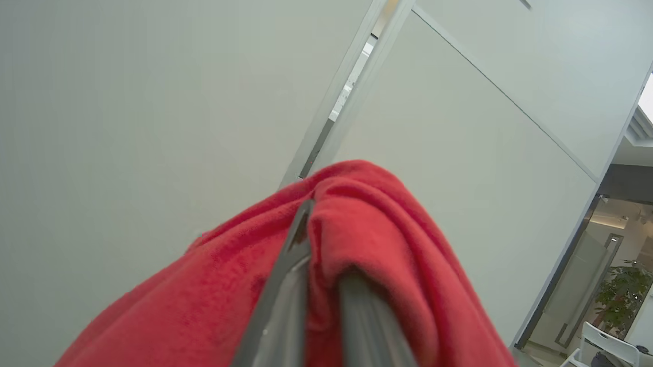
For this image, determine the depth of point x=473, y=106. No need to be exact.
797 mm

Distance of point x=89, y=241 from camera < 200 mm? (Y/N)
N

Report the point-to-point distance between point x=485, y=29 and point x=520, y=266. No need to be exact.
774 mm

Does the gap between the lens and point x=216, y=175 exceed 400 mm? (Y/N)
Y

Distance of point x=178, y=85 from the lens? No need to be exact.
542 mm

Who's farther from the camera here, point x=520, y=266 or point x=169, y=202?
point x=520, y=266

